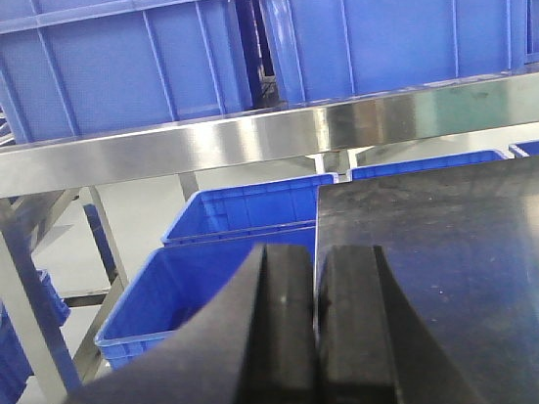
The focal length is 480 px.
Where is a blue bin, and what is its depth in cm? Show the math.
Pixel: (389, 22)
Opposite edges: (268, 41), (525, 5)
Apparent span = √((525 - 268)² + (41 - 5)²) = 260 px
Physical span ≈ 32.5 cm
Depth = focal length × physical span / apparent span = 480 × 32.5 / 260 = 60.0 cm
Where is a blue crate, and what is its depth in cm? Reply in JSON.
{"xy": [179, 279], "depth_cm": 108.4}
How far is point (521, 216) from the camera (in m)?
0.463
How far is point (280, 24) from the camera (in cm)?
61.4
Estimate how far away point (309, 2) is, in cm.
60.3
